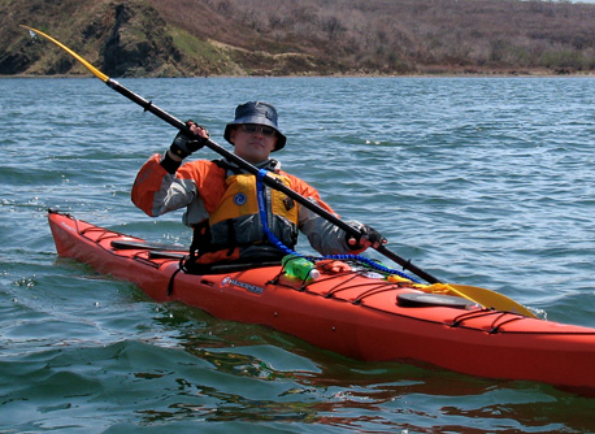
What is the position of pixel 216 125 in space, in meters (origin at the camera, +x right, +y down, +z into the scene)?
(-1.93, -2.19, 21.78)

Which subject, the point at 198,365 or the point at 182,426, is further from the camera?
the point at 198,365

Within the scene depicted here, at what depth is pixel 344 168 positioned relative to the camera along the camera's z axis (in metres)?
14.1

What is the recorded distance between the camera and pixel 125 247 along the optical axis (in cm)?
753

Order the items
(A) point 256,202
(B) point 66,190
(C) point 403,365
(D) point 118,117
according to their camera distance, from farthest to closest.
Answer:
(D) point 118,117
(B) point 66,190
(A) point 256,202
(C) point 403,365

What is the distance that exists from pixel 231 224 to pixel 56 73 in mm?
54904

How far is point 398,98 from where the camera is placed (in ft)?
126

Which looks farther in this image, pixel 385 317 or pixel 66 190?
pixel 66 190

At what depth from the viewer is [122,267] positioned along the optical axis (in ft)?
24.0

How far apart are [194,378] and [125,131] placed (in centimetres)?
1642

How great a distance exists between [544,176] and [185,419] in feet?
32.5

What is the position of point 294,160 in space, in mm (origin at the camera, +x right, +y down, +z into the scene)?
(-51, -934, 15026)

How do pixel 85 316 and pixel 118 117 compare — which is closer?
pixel 85 316

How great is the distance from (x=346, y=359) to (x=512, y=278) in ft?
7.49

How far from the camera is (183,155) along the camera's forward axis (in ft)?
18.7

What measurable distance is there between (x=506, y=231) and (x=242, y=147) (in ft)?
12.6

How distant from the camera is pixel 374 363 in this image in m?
5.31

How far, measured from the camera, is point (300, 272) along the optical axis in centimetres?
586

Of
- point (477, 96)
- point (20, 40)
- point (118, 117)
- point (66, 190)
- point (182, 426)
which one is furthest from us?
point (20, 40)

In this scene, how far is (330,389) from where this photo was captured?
4.93 m

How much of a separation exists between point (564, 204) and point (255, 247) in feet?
18.4

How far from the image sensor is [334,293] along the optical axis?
5686 millimetres

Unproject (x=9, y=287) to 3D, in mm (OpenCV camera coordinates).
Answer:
(-2237, 548, 7263)
